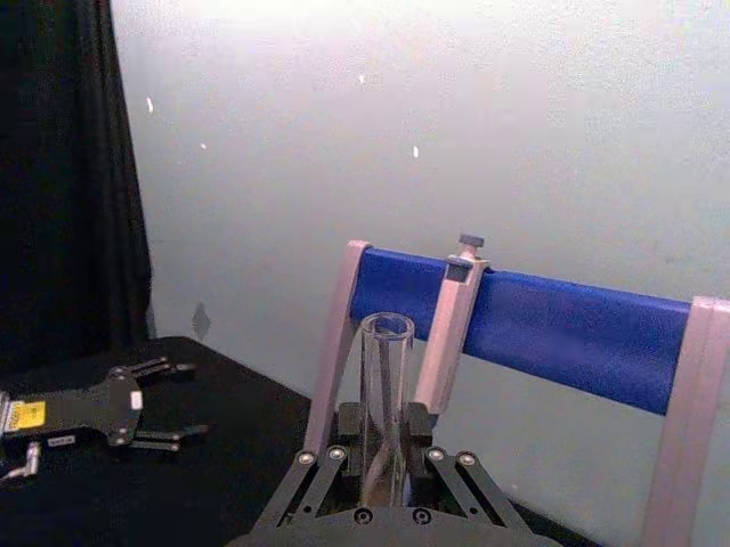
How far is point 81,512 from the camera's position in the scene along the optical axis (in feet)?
1.451

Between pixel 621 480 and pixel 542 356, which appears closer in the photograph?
pixel 542 356

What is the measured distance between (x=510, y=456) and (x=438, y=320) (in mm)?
239

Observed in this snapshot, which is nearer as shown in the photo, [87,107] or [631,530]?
[631,530]

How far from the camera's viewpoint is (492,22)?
1.360ft

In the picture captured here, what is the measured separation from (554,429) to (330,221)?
360 mm

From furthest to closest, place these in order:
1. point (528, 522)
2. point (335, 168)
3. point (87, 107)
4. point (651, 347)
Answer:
point (87, 107)
point (335, 168)
point (528, 522)
point (651, 347)

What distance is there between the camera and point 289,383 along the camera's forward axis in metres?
0.717

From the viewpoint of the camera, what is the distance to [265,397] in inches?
26.79

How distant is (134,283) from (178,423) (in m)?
0.466

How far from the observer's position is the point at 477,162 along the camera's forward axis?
1.470 feet

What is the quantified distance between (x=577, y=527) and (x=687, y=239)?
0.967ft

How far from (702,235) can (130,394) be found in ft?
1.596

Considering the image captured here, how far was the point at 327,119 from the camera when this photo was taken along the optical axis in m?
0.570

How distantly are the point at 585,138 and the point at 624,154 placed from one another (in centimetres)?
3.4

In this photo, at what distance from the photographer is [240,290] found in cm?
76.8

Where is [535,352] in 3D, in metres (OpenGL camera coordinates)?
(0.121, -0.055, -0.312)

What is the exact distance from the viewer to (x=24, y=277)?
858 millimetres

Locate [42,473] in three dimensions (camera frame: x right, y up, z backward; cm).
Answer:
(-35.7, -22.3, -49.7)

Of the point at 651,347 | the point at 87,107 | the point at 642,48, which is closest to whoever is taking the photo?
the point at 651,347

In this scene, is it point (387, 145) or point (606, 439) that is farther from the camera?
point (387, 145)

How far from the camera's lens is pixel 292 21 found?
584 mm

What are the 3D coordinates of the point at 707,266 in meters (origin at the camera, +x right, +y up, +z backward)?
(0.264, 0.006, -0.340)
